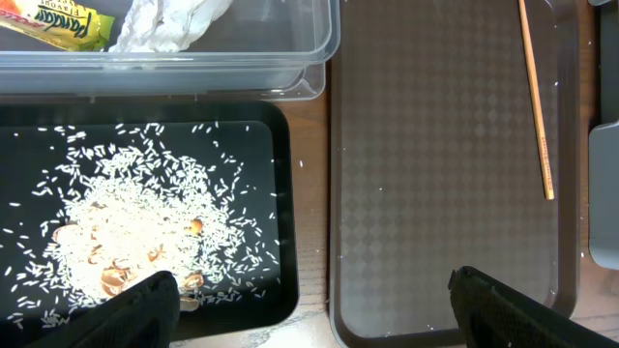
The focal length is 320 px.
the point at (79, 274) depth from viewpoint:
0.258 meters
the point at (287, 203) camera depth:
0.295 meters
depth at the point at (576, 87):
0.377 meters
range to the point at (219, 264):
0.284 meters
